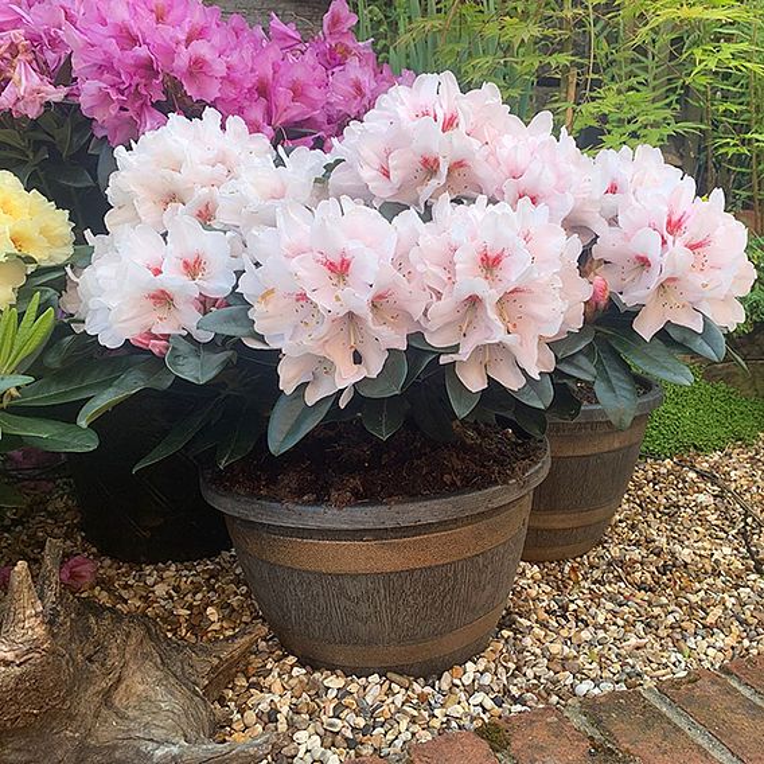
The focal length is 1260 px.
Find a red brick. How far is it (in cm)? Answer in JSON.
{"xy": [545, 739], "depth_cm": 137.3}
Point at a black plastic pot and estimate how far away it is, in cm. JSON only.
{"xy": [145, 494], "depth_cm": 166.7}
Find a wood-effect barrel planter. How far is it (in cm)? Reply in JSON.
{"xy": [382, 575], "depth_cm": 134.7}
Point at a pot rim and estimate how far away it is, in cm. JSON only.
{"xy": [374, 511], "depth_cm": 132.0}
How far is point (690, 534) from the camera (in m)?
1.93
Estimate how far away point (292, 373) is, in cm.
123.0
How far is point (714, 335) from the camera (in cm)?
134.0
